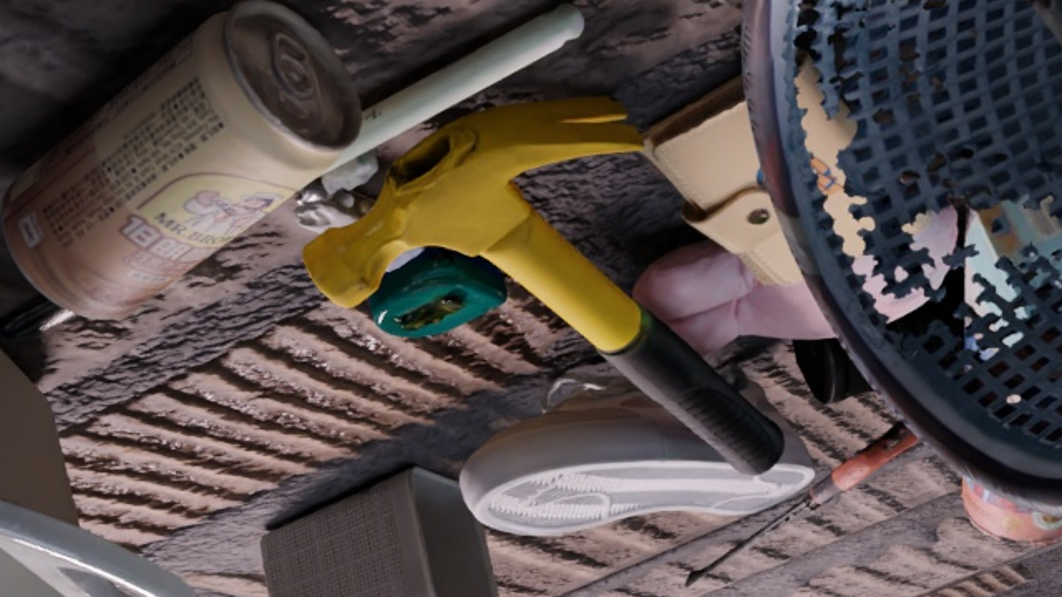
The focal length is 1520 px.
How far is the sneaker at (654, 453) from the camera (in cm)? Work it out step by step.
Opposite edges: (459, 478), (803, 442)
True size parallel to the image plane ≈ 18.5 cm
Apparent size = sqrt((803 - 459)^2 + (478 - 442)^2) = 346 px
Distance from the camera = focal length * true size / apparent size = 1520 * 18.5 / 346 = 81.3 cm
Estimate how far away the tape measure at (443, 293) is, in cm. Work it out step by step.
Opposite edges: (374, 321), (495, 266)
True size parallel to the image plane ≈ 5.9 cm
Apparent size = sqrt((495 - 374)^2 + (321 - 266)^2) = 133 px
Distance from the camera = focal length * true size / apparent size = 1520 * 5.9 / 133 = 67.4 cm
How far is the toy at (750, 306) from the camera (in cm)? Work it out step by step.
Opposite edges: (633, 294), (952, 249)
True size parallel to the image plane ≈ 15.6 cm
Apparent size = sqrt((952 - 633)^2 + (294 - 249)^2) = 322 px
Distance from the camera = focal length * true size / apparent size = 1520 * 15.6 / 322 = 73.6 cm
